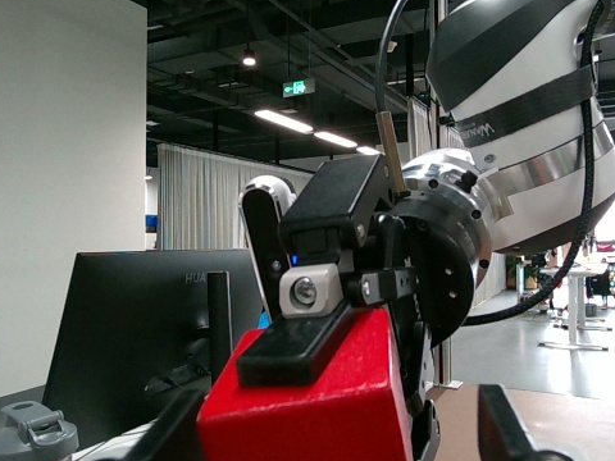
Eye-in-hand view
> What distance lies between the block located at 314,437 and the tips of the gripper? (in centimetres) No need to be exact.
About 5 cm straight-line.
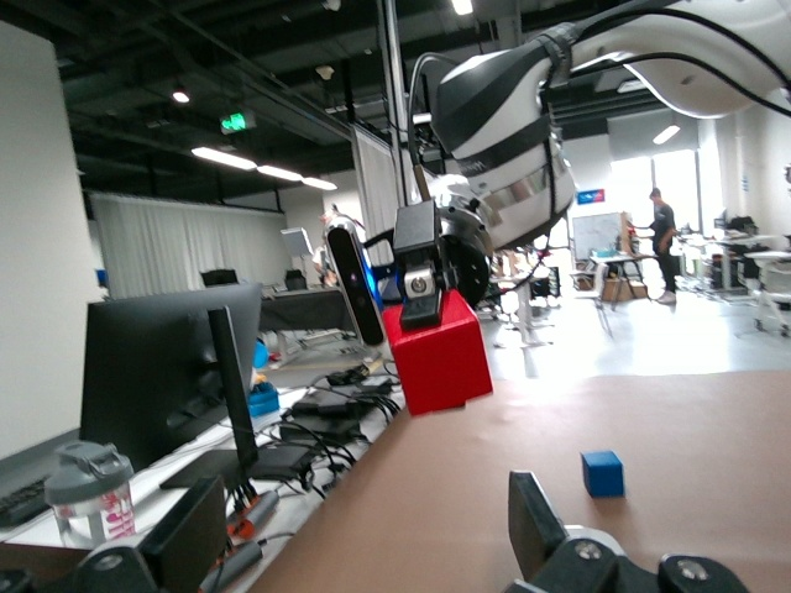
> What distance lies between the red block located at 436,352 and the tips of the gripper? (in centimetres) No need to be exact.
About 13 cm straight-line.
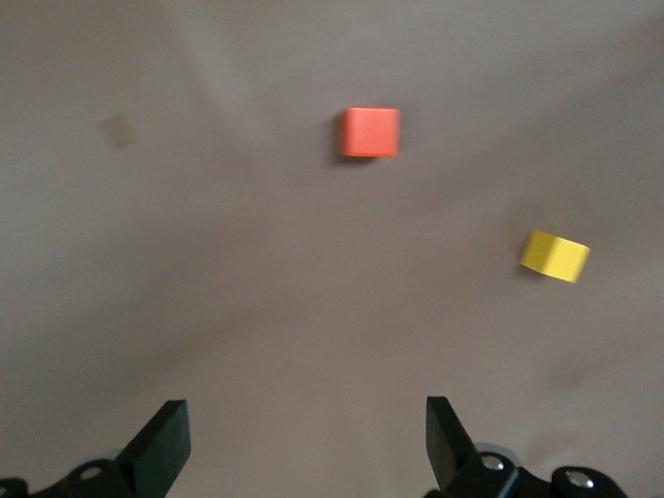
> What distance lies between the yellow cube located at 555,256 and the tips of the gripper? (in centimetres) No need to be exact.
About 44 cm straight-line.
